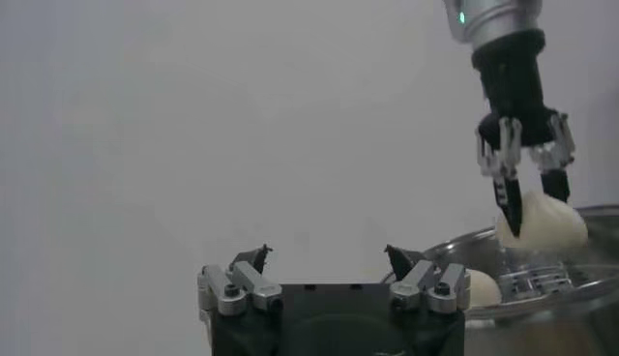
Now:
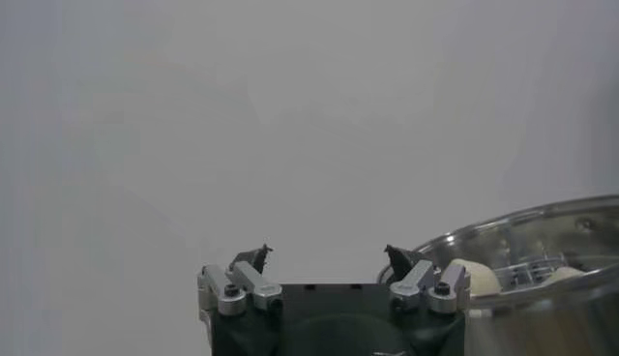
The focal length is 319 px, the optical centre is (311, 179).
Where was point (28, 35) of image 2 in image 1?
[33, 43]
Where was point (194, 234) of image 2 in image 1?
[196, 241]
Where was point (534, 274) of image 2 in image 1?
[534, 282]
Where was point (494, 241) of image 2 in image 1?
[494, 248]
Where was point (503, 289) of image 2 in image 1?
[503, 298]
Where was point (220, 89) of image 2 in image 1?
[222, 97]
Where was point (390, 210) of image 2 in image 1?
[390, 217]
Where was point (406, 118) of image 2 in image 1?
[406, 125]
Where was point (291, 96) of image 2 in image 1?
[292, 103]
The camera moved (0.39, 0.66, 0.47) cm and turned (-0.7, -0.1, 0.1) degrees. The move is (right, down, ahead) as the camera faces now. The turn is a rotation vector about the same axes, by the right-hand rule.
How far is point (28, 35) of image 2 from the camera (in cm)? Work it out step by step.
Match in image 1: (33, 43)
Lens distortion: small
Corrected for the turn = (33, 43) rotated by (0.7, 0.1, -0.1) degrees = (32, 39)
Parallax in x = 32 − 28 = 4 px, too small to triangulate
Depth by eye ≈ 60.5 cm
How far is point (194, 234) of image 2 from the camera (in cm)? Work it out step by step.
Match in image 1: (196, 241)
Lens distortion: small
Corrected for the turn = (196, 241) rotated by (0.7, 0.1, -0.1) degrees = (197, 237)
Parallax in x = 197 − 194 = 3 px, too small to triangulate
Depth by eye ≈ 60.9 cm
